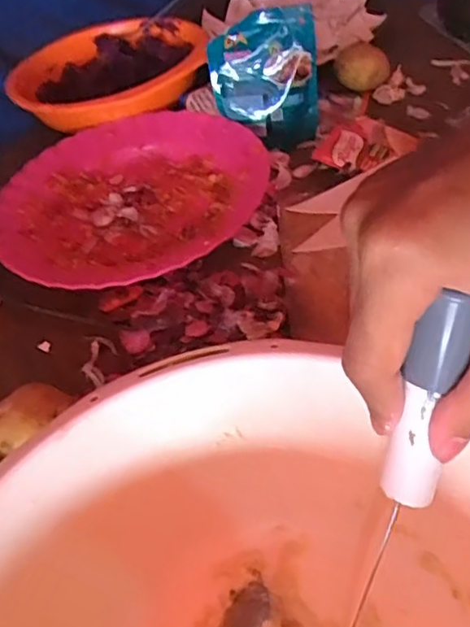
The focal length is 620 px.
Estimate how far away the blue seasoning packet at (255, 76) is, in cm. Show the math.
Edge pixels: (273, 6), (273, 147)
Real span ≈ 12.1 cm
Span in the image = 147 − 6 = 141 px
Distance = focal length × real span ÷ span in the image = 620 × 12.1 ÷ 141 = 53.2 cm
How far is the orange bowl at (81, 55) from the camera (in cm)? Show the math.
Edge pixels: (5, 93), (207, 42)
Real span ≈ 21.3 cm
Span in the image = √((207 − 5)² + (93 − 42)²) = 208 px
Distance = focal length × real span ÷ span in the image = 620 × 21.3 ÷ 208 = 63.5 cm
